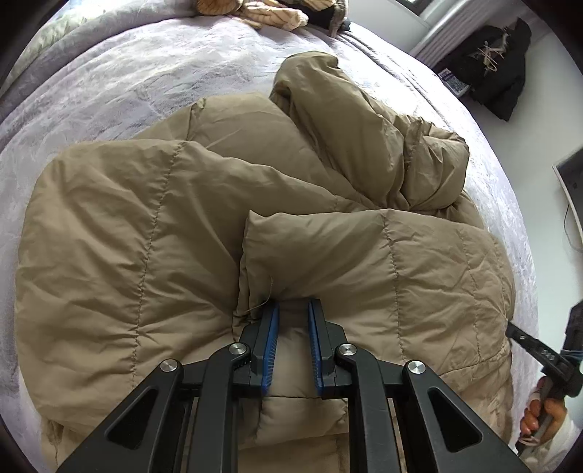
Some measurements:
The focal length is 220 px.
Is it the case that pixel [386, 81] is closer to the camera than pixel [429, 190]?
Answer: Nope
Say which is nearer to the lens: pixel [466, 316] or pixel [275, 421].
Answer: Pixel [275, 421]
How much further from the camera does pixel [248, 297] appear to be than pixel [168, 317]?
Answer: Approximately 2.0 centimeters
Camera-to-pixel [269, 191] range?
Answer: Approximately 10.7 centimeters
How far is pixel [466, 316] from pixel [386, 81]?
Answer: Approximately 49.8 centimeters
